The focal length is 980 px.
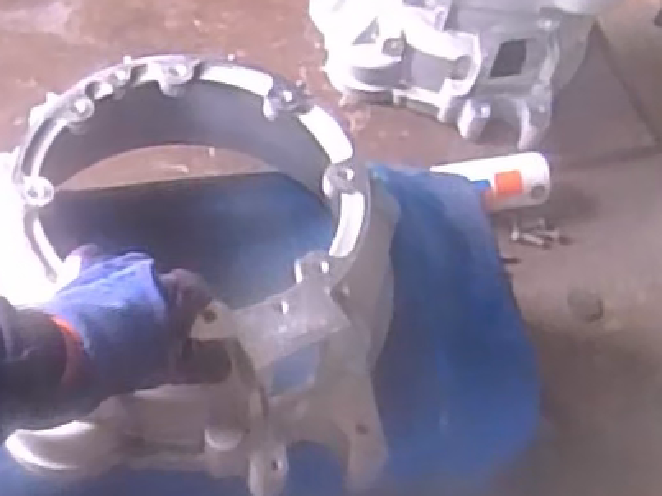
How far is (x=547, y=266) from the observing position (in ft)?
3.757

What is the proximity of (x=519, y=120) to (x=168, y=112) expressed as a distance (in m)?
0.540

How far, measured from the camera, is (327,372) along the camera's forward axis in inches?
27.22

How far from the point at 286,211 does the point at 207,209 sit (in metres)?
0.068

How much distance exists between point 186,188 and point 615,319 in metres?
0.515

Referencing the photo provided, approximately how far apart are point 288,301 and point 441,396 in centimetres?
20.9

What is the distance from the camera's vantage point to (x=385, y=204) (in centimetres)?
75.4

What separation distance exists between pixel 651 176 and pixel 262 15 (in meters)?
0.510

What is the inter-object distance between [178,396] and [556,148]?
2.436 ft

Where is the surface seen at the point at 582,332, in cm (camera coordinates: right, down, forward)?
(26.5, 9.3, 110.1)

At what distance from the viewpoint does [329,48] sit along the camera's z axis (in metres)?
1.249

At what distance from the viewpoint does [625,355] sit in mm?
1090

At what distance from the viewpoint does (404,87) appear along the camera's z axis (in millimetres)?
1206

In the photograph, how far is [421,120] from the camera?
1216 mm

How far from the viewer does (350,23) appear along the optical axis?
1.216 m

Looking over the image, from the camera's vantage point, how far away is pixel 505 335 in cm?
80.7

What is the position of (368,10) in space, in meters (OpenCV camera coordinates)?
(0.039, -0.277, 1.189)

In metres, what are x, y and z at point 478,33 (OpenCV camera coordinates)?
(0.160, -0.238, 1.152)
